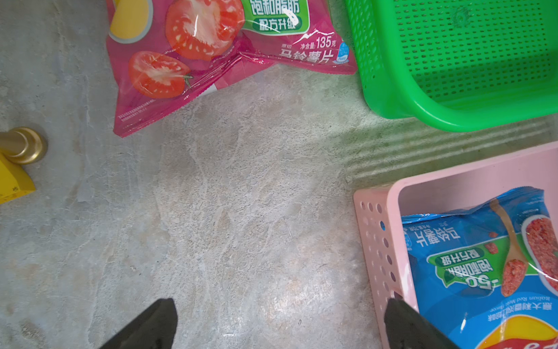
camera proximity point (551, 22) vs point (156, 283) - point (156, 283)
closer one (point (385, 201), point (468, 205)) - point (385, 201)
range to point (130, 306) - 21.5 cm
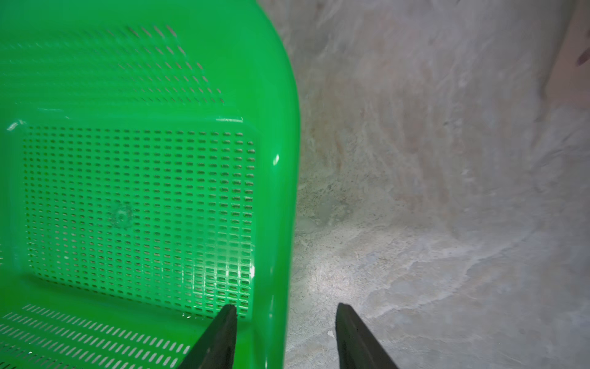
camera proximity point (333, 91) vs point (114, 289) - point (333, 91)
closer one (point (181, 287), point (479, 196)) - point (479, 196)
range to point (335, 286) - 18.0 cm
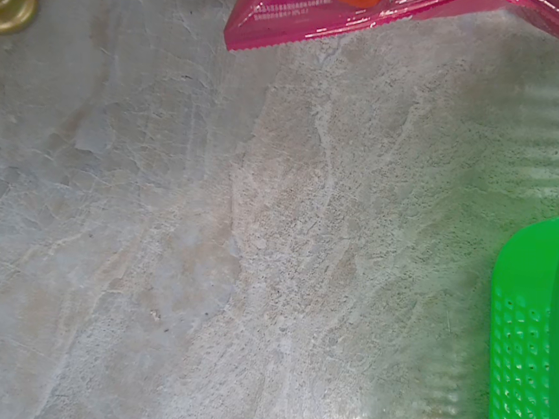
range to point (449, 52) - 23.0 cm
